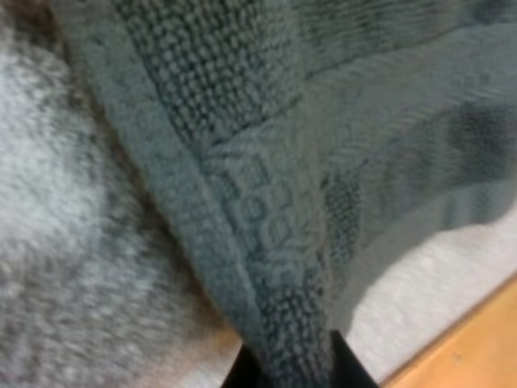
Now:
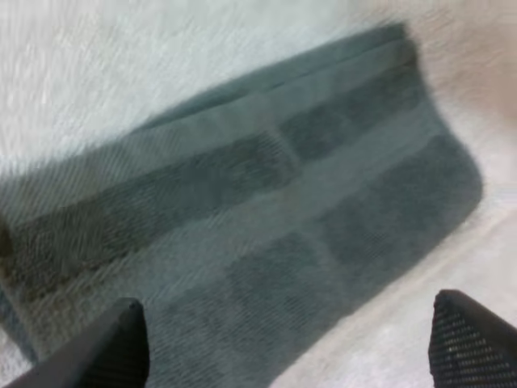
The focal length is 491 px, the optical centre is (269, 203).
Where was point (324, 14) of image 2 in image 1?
out of view
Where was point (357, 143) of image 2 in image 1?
out of view
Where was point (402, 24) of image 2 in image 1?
out of view
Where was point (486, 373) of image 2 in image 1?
on the gripper
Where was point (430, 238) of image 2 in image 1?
out of view
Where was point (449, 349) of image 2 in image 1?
on the gripper
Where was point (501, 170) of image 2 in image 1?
out of view
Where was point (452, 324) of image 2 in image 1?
on the gripper
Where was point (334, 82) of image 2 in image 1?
out of view
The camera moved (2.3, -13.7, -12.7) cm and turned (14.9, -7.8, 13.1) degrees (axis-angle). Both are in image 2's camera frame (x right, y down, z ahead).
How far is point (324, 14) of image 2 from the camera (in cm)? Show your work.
Match in image 1: out of view, so can't triangulate
Depth ≈ 30.3 cm
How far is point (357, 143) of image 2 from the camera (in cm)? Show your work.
Match in image 1: out of view, so can't triangulate
Depth ≈ 31.3 cm
